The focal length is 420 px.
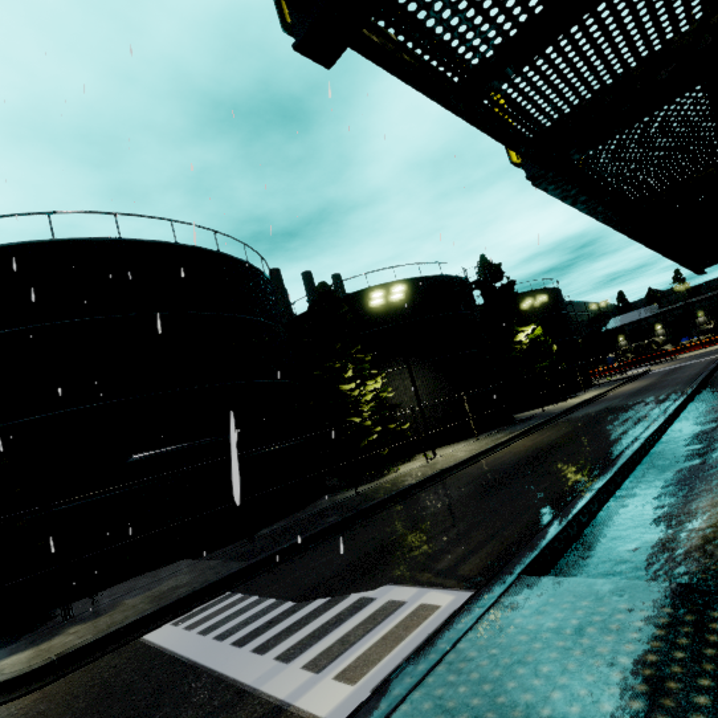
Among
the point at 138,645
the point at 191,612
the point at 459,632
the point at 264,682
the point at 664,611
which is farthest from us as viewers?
the point at 191,612

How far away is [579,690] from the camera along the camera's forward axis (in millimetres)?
3365

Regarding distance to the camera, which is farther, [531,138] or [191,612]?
[191,612]

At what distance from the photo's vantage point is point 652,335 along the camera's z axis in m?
72.6

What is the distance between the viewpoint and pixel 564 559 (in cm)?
690

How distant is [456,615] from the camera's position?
5612mm

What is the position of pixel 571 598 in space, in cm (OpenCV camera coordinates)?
(255, 287, 481)

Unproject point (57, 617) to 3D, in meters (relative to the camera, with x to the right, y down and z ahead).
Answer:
(-8.00, 6.96, 11.37)

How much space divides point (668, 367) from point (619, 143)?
5080cm

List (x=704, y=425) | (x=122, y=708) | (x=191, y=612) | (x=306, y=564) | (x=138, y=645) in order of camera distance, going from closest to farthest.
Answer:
(x=122, y=708)
(x=138, y=645)
(x=191, y=612)
(x=306, y=564)
(x=704, y=425)

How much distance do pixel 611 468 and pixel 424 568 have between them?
549 cm

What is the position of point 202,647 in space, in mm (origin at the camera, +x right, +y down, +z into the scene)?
(-2715, 5060, 7294)

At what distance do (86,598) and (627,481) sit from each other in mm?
15642

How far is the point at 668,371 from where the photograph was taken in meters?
39.4

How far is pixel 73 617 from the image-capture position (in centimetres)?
1087

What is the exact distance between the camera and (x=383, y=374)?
27959 mm

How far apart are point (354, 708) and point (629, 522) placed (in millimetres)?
6112

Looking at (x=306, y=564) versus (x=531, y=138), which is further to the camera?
(x=306, y=564)

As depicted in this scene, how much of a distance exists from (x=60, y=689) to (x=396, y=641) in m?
6.22

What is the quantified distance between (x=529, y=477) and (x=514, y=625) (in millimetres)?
8898

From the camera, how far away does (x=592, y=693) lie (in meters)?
3.29

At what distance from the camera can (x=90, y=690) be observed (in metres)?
6.88

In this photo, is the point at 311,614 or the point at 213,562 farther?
the point at 213,562
